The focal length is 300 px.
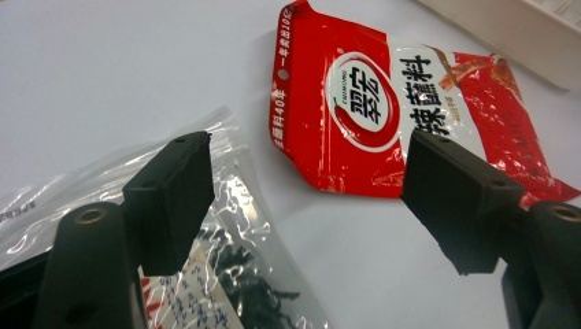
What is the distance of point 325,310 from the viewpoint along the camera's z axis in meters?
0.163

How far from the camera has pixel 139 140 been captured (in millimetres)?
194

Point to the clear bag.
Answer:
(226, 274)

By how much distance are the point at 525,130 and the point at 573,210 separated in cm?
19.5

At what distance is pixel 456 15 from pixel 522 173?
17.1 centimetres

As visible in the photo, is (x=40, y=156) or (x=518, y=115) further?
(x=518, y=115)

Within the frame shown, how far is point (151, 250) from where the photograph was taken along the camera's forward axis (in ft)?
0.258

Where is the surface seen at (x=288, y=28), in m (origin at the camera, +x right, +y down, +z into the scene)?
(-0.002, -0.102, 0.222)

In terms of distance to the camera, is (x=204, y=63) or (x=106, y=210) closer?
(x=106, y=210)

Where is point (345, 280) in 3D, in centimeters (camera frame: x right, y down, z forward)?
(3.2, 6.7, 17.3)

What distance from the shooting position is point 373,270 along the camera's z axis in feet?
0.584

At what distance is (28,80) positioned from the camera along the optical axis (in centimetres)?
20.3

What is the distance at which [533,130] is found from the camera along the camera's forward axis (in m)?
0.225

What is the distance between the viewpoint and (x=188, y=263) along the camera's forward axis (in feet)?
0.480

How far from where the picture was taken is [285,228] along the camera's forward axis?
0.182 meters

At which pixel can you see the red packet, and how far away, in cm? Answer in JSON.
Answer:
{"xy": [384, 110], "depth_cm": 23.0}

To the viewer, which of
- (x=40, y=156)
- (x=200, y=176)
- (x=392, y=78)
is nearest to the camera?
(x=200, y=176)

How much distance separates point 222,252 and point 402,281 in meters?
0.108

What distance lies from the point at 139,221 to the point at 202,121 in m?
0.140
